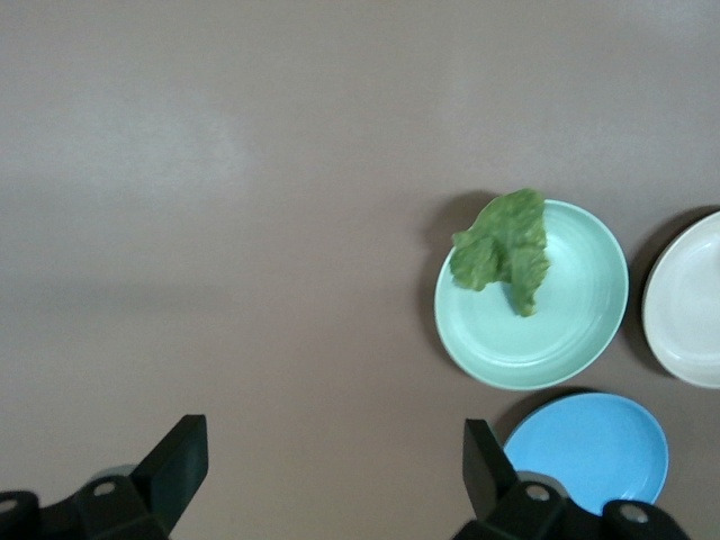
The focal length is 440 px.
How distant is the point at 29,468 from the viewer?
18.83 inches

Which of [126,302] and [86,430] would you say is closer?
[126,302]

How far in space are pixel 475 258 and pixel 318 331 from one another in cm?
17.7

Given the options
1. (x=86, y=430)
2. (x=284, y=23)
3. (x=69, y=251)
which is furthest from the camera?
(x=86, y=430)

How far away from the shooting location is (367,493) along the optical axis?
19.86 inches

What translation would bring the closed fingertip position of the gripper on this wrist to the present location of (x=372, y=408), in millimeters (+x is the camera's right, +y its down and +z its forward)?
(21, 86, 317)

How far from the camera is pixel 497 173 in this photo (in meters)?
0.43

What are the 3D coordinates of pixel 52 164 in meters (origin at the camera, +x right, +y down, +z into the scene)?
(-0.296, -0.105, 0.411)

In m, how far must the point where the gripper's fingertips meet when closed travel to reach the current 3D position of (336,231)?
0.29

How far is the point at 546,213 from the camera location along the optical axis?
0.43 meters

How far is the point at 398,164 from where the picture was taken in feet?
1.40

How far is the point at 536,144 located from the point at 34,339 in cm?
54.7

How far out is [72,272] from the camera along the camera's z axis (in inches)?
17.10

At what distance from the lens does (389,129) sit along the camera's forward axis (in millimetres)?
419

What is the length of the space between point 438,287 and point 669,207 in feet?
0.85

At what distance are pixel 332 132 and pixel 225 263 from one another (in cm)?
16.8

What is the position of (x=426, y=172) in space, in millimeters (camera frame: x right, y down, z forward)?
(62, -101, 429)

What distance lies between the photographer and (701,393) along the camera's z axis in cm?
49.5

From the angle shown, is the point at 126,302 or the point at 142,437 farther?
the point at 142,437

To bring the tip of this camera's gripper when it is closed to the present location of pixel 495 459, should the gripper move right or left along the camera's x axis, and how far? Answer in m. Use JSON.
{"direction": "right", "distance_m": 0.047}

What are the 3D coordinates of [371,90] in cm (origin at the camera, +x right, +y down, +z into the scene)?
(0.8, -17.4, 41.0)

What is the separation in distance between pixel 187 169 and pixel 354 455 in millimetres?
353

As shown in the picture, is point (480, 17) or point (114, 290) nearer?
point (480, 17)

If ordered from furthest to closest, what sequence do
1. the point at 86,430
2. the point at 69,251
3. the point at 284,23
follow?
the point at 86,430, the point at 69,251, the point at 284,23

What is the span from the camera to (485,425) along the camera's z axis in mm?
142

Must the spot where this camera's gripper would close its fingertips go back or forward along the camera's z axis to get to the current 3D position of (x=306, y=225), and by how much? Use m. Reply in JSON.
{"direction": "forward", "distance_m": 0.271}

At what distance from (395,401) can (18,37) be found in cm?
49.9
